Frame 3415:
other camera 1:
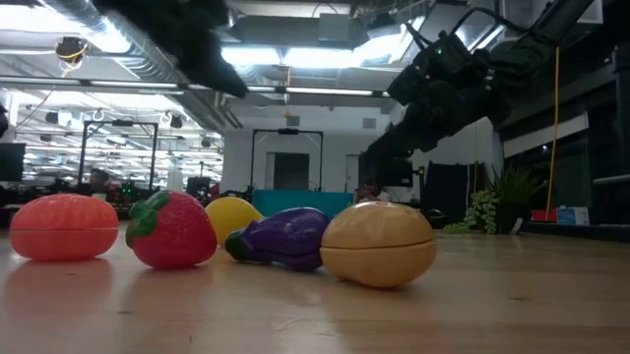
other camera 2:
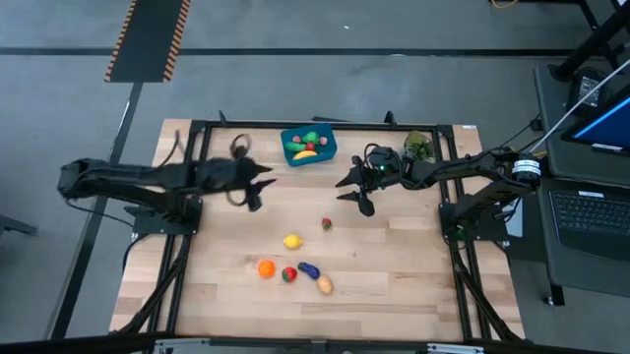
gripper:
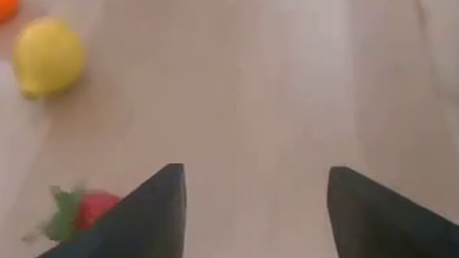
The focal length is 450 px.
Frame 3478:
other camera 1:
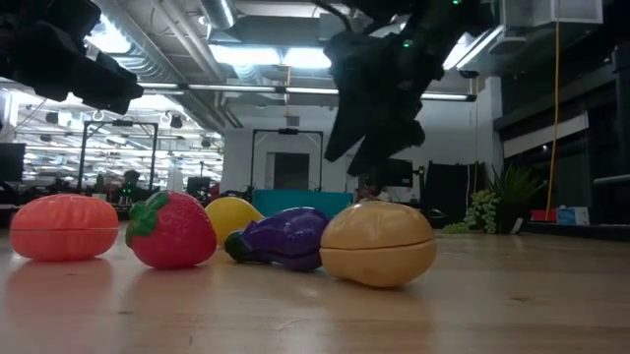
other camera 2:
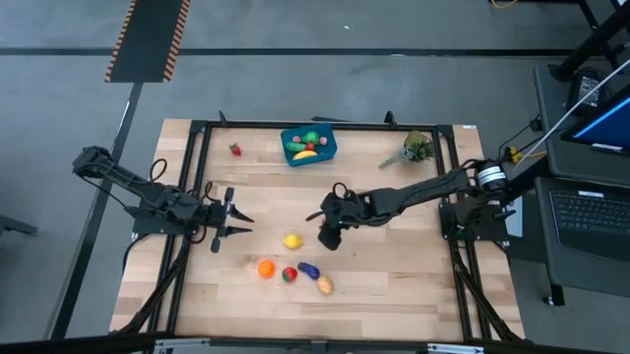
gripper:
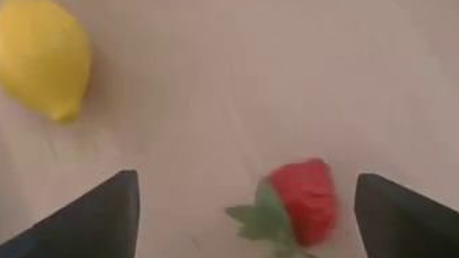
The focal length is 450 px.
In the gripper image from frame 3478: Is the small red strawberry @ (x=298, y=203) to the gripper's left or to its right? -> Right, no doubt.
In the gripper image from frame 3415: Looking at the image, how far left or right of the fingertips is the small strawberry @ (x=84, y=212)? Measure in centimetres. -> Looks like 7.1 cm to the left.
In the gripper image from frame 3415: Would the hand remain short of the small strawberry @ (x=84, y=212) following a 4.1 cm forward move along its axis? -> yes
